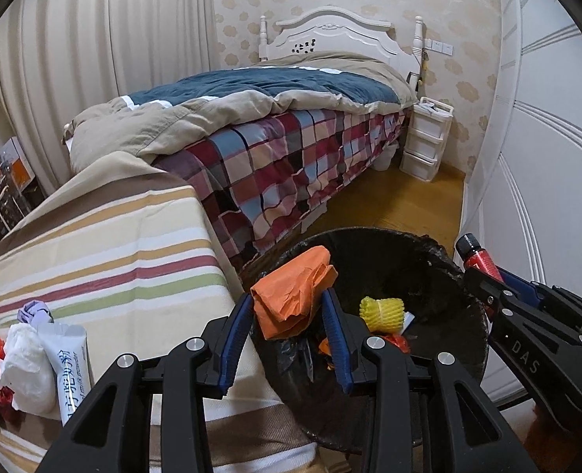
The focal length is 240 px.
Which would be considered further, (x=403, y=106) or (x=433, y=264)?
(x=403, y=106)

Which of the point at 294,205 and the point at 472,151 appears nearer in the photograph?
the point at 294,205

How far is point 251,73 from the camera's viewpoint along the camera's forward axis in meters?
1.18

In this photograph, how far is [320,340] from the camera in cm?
30.3

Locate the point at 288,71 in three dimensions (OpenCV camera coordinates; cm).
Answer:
(-0.8, -99.4, 120.4)

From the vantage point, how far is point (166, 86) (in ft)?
3.06

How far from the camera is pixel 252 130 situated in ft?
1.62

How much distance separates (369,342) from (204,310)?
0.11 meters

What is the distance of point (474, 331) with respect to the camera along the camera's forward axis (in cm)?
20.5

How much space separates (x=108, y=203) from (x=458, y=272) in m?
0.45

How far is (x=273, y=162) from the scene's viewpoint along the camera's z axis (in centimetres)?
57.2

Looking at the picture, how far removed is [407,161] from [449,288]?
156.3cm

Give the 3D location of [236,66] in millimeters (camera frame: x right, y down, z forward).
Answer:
(-570, -1836, 2073)

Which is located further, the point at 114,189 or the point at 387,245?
the point at 387,245

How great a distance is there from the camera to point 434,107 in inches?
51.48

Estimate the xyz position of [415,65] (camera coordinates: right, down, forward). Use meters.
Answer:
(0.948, -1.292, 1.295)

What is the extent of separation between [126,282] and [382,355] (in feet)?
0.61

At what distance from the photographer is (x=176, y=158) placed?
0.38 metres

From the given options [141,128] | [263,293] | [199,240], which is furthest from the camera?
[141,128]

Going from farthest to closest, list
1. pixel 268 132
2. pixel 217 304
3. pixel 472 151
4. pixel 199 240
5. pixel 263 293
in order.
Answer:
pixel 472 151 > pixel 268 132 > pixel 199 240 > pixel 217 304 > pixel 263 293

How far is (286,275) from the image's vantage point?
12.1cm

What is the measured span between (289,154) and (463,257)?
537 mm

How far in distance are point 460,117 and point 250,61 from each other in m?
2.08
